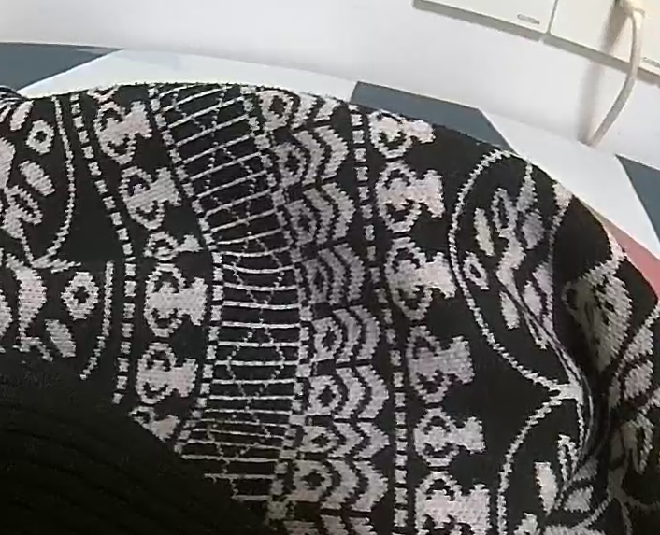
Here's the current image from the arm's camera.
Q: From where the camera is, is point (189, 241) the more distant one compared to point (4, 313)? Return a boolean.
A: True
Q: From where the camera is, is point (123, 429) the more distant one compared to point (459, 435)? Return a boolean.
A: False
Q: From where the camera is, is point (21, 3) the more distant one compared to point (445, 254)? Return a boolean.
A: True
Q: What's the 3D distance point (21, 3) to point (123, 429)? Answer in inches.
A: Around 16.7 inches
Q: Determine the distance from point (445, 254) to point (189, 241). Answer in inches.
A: Around 3.2 inches
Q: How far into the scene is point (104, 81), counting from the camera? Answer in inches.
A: Around 16.0 inches
